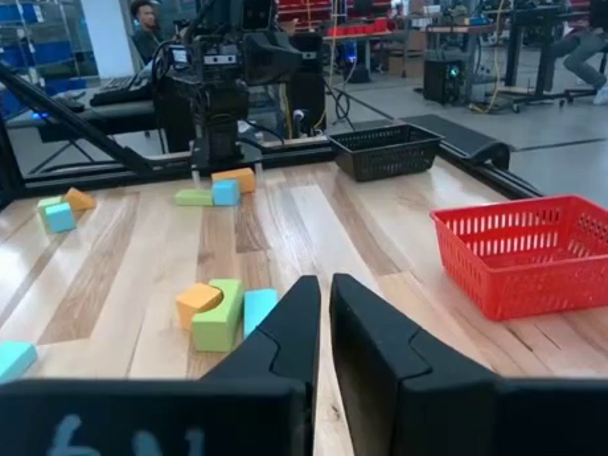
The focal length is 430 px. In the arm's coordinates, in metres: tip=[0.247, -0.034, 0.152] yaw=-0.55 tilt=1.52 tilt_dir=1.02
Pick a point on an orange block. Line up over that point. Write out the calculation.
Orange block: at (201, 298)
Where the gripper would land: below the picture
Gap right in the picture ~ -0.085 m
Gap up in the picture ~ 0.196 m
Picture right, in the arm's axes = (cos(yaw), sin(yaw)) = (cos(-0.55), sin(-0.55)) = (0.853, -0.523)
Picture up, in the arm's axes = (-sin(yaw), cos(yaw)) = (0.523, 0.853)
Move = gap right * picture right + gap up * picture up = -0.085 * (0.853, -0.523) + 0.196 * (0.523, 0.853) = (0.030, 0.212) m
Target = tip + move = (0.247, -0.034) + (0.030, 0.212) = (0.277, 0.178) m
Length of the move = sqrt(0.030**2 + 0.212**2) = 0.214 m
Lined up already (within 0.02 m)? 0.214 >= 0.02, so no
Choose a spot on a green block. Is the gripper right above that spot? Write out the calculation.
Green block: at (216, 323)
Where the gripper would land: below the picture
Gap right in the picture ~ -0.072 m
Gap up in the picture ~ 0.176 m
Picture right, in the arm's axes = (cos(yaw), sin(yaw)) = (cos(-0.55), sin(-0.55)) = (0.853, -0.523)
Picture up, in the arm's axes = (-sin(yaw), cos(yaw)) = (0.523, 0.853)
Move = gap right * picture right + gap up * picture up = -0.072 * (0.853, -0.523) + 0.176 * (0.523, 0.853) = (0.031, 0.188) m
Target = tip + move = (0.247, -0.034) + (0.031, 0.188) = (0.278, 0.154) m
Length of the move = sqrt(0.031**2 + 0.188**2) = 0.191 m
Lined up (within 0.02 m)? 0.191 >= 0.02, so no
